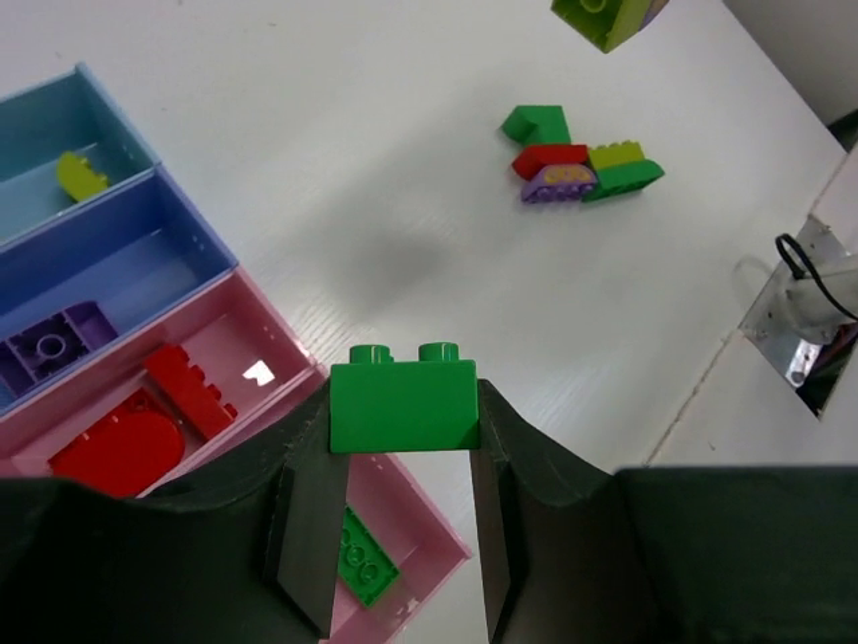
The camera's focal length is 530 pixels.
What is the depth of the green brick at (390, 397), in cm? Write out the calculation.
Actual span ~ 3.3 cm
Edges: (330, 400), (476, 395)
Apparent span = sqrt((476 - 330)**2 + (400 - 395)**2) = 146 px
Depth = focal length * actual span / apparent span = 530 * 3.3 / 146 = 12.0 cm
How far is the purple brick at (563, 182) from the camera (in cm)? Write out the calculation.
Actual span ~ 6.6 cm
Edges: (525, 185), (597, 180)
Apparent span = sqrt((597 - 525)**2 + (185 - 180)**2) = 72 px
Depth = focal length * actual span / apparent span = 530 * 6.6 / 72 = 48.6 cm
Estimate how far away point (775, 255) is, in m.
0.575
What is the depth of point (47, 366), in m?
0.291
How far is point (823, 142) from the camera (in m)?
0.651
